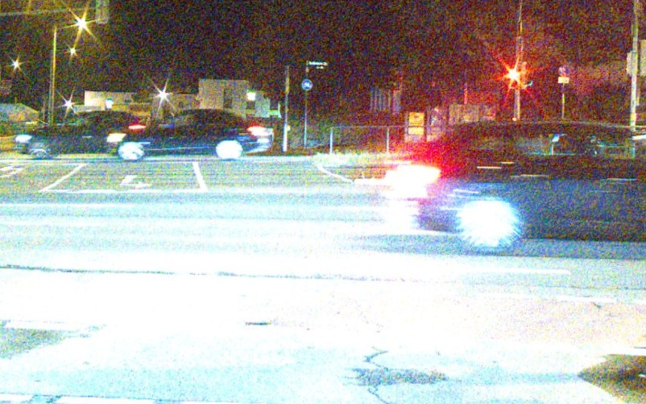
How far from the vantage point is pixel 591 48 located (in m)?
62.6

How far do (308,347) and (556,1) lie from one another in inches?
2190

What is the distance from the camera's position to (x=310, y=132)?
193 feet

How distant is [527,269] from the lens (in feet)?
44.2

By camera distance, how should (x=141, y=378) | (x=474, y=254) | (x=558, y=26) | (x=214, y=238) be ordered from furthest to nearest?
(x=558, y=26)
(x=214, y=238)
(x=474, y=254)
(x=141, y=378)

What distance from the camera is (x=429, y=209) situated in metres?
14.8

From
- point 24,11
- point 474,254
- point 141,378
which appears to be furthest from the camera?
point 24,11

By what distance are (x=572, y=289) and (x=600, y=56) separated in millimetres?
48036

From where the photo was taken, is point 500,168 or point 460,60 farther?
point 460,60

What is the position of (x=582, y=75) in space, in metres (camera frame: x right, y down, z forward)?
(12.45, -5.80, 62.66)

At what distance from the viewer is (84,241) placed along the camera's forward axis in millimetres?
15012

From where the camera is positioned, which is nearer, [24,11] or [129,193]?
[129,193]

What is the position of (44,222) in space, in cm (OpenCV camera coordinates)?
(-374, 26, 1742)

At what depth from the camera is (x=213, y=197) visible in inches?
871

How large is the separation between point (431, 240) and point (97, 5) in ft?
129

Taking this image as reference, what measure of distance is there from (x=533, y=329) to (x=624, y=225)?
519cm

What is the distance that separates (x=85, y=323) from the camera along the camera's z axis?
9.39 metres

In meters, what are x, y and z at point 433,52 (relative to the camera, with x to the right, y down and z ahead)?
(4.42, -5.71, 51.91)

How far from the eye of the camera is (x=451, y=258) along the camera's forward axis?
46.6ft

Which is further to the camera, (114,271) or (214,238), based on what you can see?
(214,238)

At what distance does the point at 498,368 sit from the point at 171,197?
14444mm

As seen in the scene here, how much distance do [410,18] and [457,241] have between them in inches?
1503

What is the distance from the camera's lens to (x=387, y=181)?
581 inches
